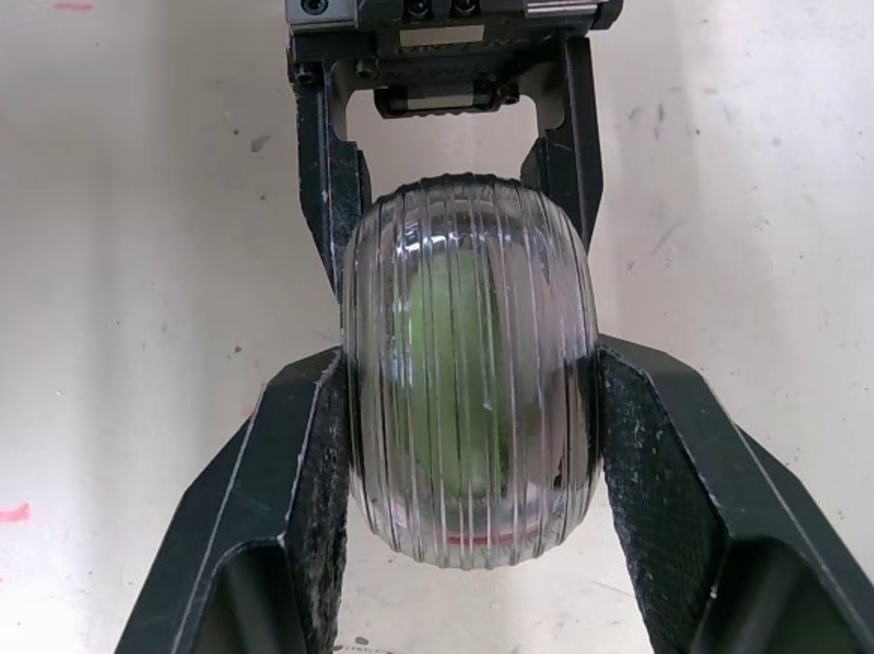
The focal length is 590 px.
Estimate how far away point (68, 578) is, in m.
0.19
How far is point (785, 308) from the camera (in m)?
0.20
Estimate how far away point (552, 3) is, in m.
0.12
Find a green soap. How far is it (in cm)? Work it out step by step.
Position in the image: (447, 323)
Opposite edges: (439, 253), (463, 496)
Size in pixels = √((463 - 439)² + (496 - 253)²) = 244 px
Physical size ≈ 3.7 cm
Distance from the camera = focal length · physical size / size in pixels = 590 · 3.7 / 244 = 8.9 cm
